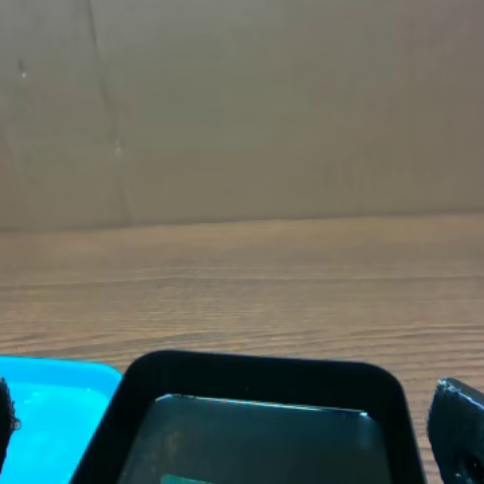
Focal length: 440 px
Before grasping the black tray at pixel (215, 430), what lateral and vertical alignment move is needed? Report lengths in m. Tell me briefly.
I'd say 0.002 m to the left and 0.173 m down.
